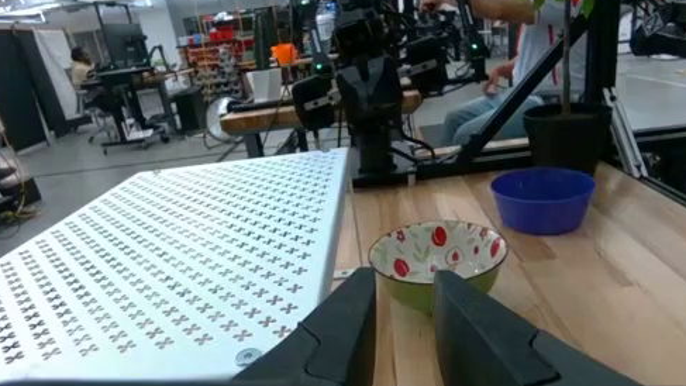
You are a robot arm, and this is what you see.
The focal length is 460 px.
[INFO] foreground pick, the spot at pixel (497, 350) vs the spot at pixel (602, 195): the spot at pixel (497, 350)
[INFO] nearer the camera, the spot at pixel (85, 110) or the spot at pixel (530, 243): the spot at pixel (530, 243)
[INFO] the spot at pixel (130, 144) range from camera: 4215 millimetres
[INFO] less depth (the spot at pixel (27, 65) vs the spot at pixel (396, 202)): the spot at pixel (396, 202)
